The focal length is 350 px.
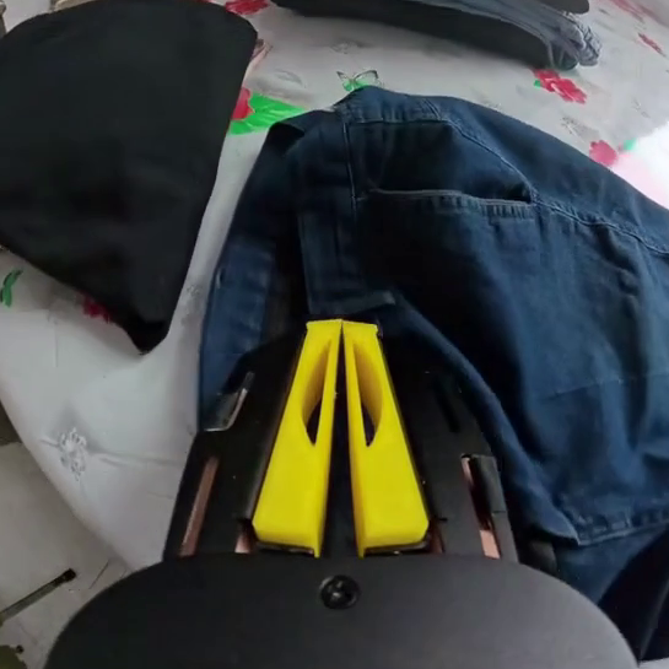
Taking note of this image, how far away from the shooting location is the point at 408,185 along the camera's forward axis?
0.193m

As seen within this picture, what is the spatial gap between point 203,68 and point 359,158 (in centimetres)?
16.7

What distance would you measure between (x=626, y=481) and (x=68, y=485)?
372mm

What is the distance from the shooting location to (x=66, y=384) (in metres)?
0.204

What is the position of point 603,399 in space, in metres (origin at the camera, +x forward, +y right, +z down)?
(0.184, 0.176, 0.044)

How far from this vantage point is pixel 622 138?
287 mm

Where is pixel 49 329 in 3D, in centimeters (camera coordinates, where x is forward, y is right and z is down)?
(21.4, -22.0, -0.2)

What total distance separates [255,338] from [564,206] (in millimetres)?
253

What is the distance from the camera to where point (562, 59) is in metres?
0.307

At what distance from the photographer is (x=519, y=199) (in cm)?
21.1

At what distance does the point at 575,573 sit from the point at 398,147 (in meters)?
0.275

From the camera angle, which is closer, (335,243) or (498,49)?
(335,243)

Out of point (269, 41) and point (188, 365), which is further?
point (269, 41)

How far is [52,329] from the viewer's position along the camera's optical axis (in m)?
0.215

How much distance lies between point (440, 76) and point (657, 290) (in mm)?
302

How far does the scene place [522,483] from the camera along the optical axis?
15.0cm

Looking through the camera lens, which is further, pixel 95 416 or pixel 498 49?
pixel 498 49

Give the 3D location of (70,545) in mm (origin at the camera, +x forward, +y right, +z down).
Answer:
(179, -192, 154)

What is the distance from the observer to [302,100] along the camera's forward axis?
0.281m

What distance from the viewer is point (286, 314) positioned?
0.213 meters

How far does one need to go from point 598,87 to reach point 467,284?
44.7cm
